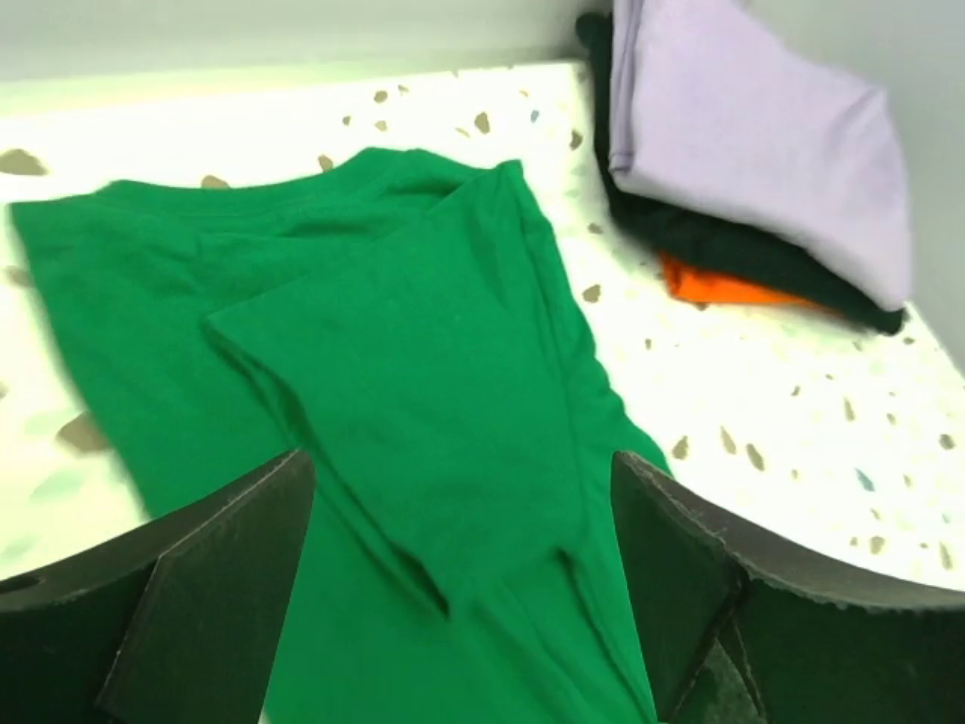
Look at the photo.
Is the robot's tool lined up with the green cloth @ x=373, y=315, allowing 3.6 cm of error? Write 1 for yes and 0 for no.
0
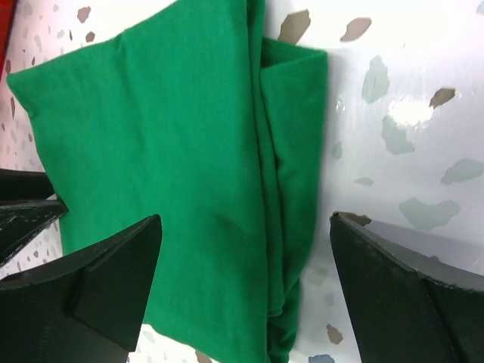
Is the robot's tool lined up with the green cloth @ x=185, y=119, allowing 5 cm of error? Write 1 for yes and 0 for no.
1
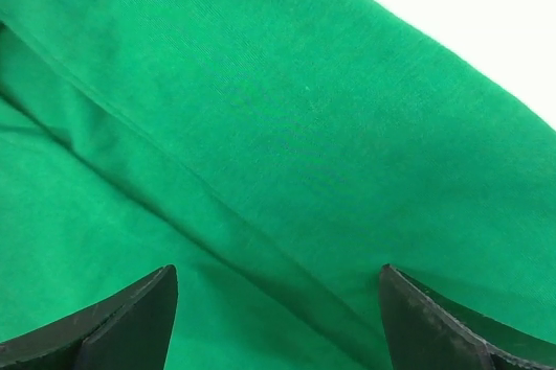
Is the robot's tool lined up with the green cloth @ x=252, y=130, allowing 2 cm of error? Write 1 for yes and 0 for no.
0
